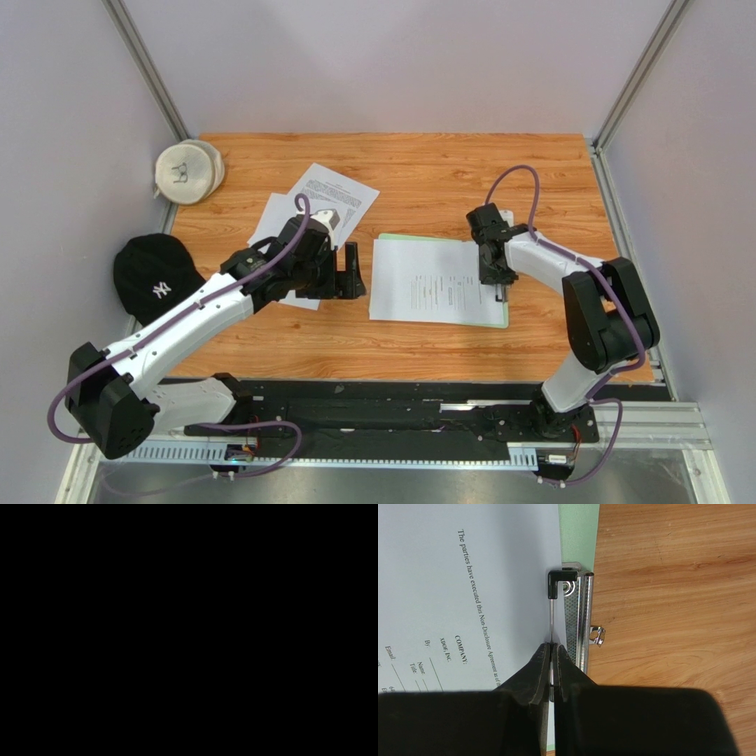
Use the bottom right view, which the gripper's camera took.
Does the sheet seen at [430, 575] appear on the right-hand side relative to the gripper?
Nope.
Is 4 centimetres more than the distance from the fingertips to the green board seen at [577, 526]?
Nope.
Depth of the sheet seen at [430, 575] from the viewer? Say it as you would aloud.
Twelve centimetres.
